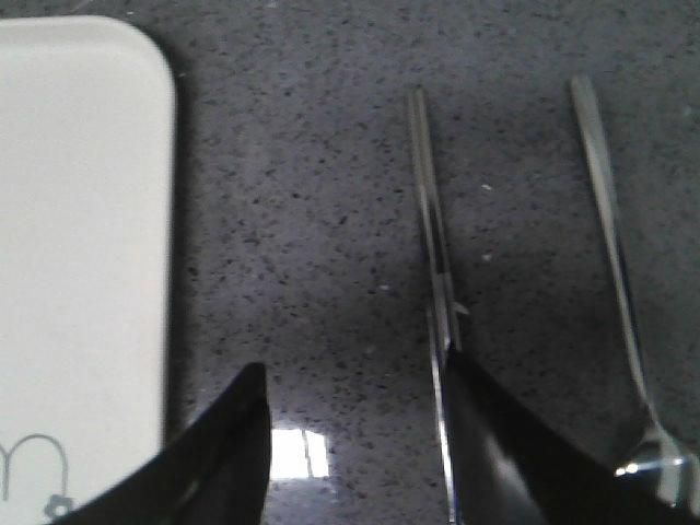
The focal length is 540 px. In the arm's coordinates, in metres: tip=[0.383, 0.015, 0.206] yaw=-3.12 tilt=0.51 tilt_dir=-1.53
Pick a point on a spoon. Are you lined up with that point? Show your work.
Spoon: at (662, 464)
Going straight down, the gripper lands at: (361, 368)
Gap right in the picture ~ 0.109 m
Gap up in the picture ~ -0.036 m
Picture right, in the arm's axes = (cos(yaw), sin(yaw)) = (cos(-3.12), sin(-3.12)) = (-1.000, -0.022)
Picture up, in the arm's axes = (-sin(yaw), cos(yaw)) = (0.022, -1.000)
Move = gap right * picture right + gap up * picture up = 0.109 * (-1.000, -0.022) + (-0.036) * (0.022, -1.000) = (-0.110, 0.034) m
Target = tip + move = (0.383, 0.015) + (-0.110, 0.034) = (0.273, 0.049) m
Distance to move = sqrt((-0.110)**2 + 0.034**2) = 0.115 m
Lined up (within 0.02 m)? 0.115 >= 0.02, so no
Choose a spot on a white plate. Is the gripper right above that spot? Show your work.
White plate: at (89, 93)
Going straight down, the gripper lands at: (361, 368)
Gap right in the picture ~ -0.106 m
Gap up in the picture ~ 0.110 m
Picture right, in the arm's axes = (cos(yaw), sin(yaw)) = (cos(-3.12), sin(-3.12)) = (-1.000, -0.022)
Picture up, in the arm's axes = (-sin(yaw), cos(yaw)) = (0.022, -1.000)
Move = gap right * picture right + gap up * picture up = -0.106 * (-1.000, -0.022) + 0.110 * (0.022, -1.000) = (0.108, -0.108) m
Target = tip + move = (0.383, 0.015) + (0.108, -0.108) = (0.491, -0.093) m
Distance to move = sqrt(0.108**2 + (-0.108)**2) = 0.153 m
Lined up (within 0.02 m)? 0.153 >= 0.02, so no
